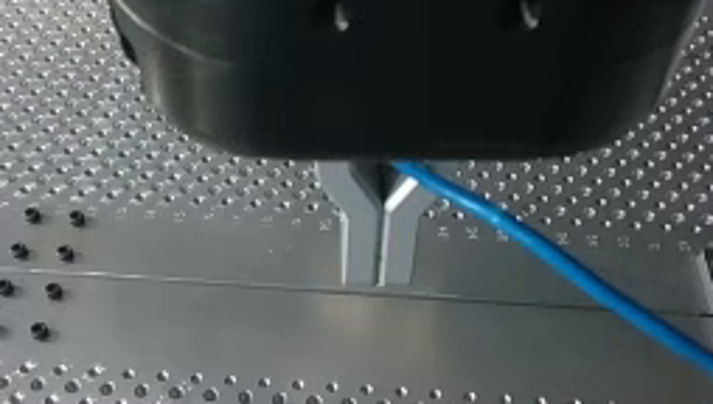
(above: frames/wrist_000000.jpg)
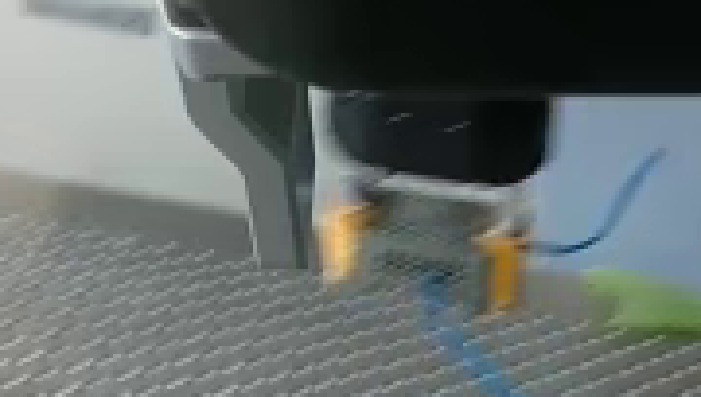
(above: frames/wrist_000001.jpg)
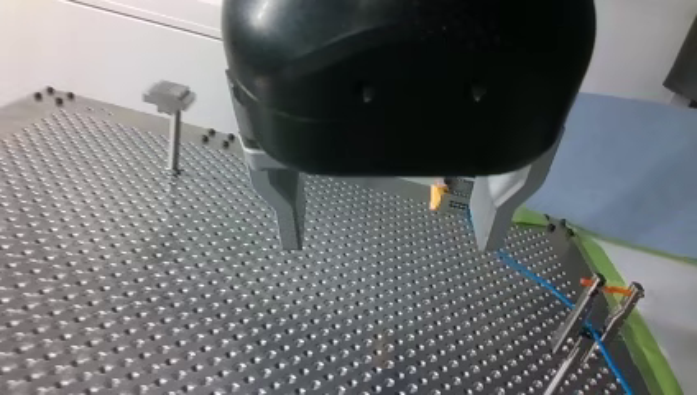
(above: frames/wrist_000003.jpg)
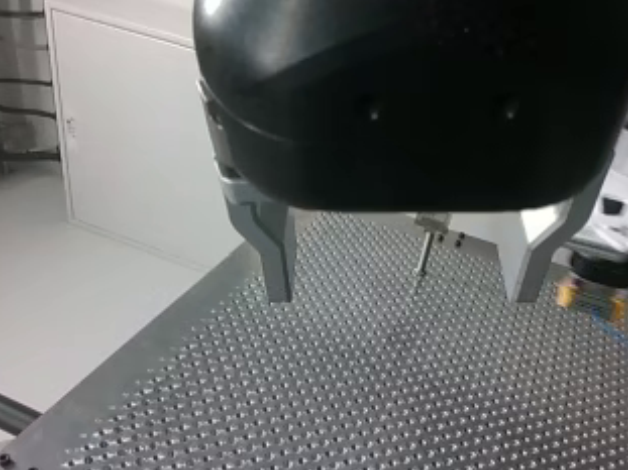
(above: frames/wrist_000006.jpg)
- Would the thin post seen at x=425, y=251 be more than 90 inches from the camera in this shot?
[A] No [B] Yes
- A
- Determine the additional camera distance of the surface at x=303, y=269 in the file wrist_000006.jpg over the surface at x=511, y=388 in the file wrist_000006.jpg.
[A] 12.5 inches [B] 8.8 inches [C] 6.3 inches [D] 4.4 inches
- C
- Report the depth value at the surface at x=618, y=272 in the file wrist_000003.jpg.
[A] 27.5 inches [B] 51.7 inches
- A
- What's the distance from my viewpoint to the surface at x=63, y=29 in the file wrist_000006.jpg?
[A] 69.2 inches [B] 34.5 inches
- A
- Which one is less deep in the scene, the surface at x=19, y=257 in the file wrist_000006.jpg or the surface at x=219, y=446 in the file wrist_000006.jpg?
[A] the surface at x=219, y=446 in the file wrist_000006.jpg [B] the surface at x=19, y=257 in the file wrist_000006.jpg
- A
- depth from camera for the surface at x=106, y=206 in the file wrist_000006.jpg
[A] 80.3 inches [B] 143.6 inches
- A
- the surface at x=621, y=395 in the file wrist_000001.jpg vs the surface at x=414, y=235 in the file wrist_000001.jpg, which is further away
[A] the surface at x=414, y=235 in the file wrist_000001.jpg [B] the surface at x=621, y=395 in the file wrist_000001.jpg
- B
